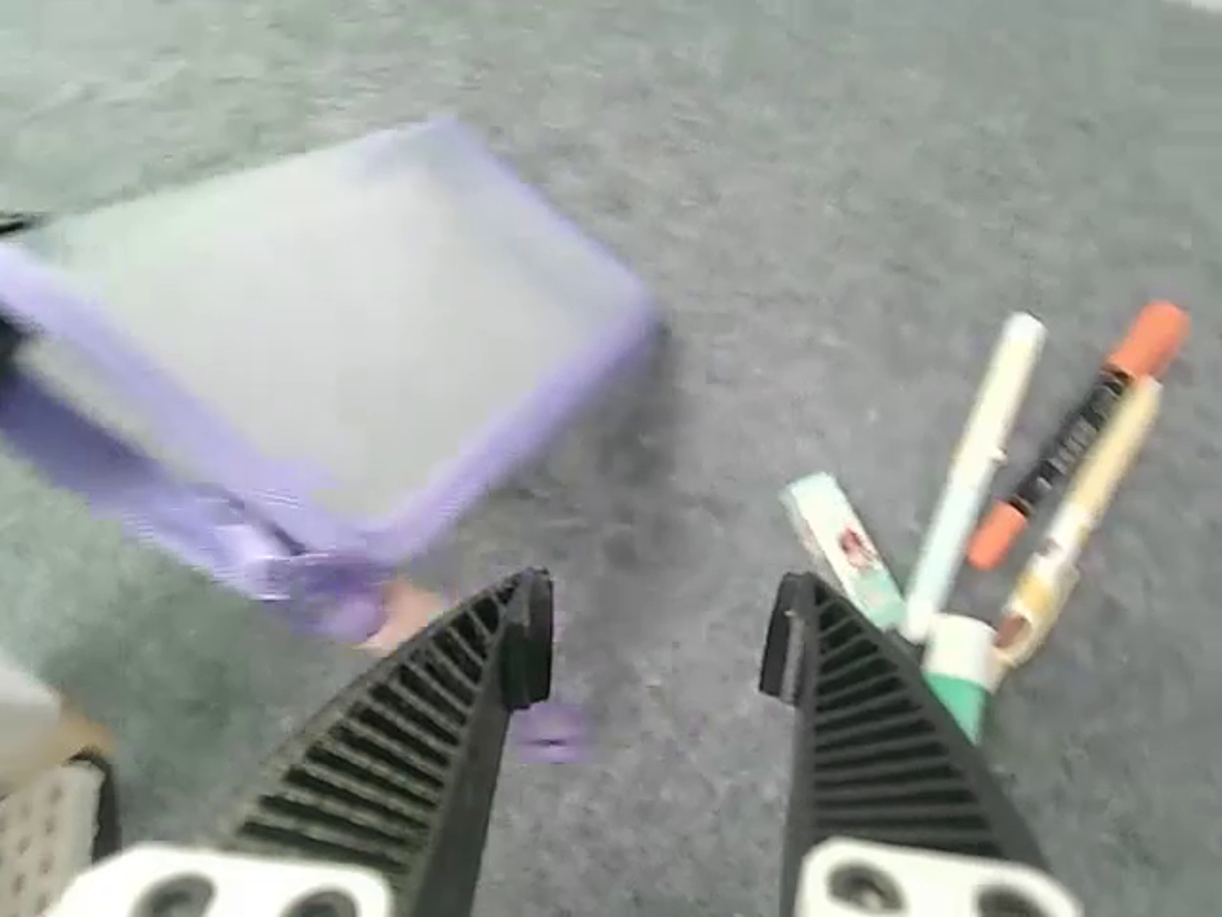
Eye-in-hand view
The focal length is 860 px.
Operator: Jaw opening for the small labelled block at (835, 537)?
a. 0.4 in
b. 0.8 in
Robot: b
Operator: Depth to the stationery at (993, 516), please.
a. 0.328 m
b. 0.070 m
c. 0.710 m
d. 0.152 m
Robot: a
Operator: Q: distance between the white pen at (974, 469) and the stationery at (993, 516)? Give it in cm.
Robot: 1.9 cm
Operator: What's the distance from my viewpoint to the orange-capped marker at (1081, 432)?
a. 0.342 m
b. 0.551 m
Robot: a
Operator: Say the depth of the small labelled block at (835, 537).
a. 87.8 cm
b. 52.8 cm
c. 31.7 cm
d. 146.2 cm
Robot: c
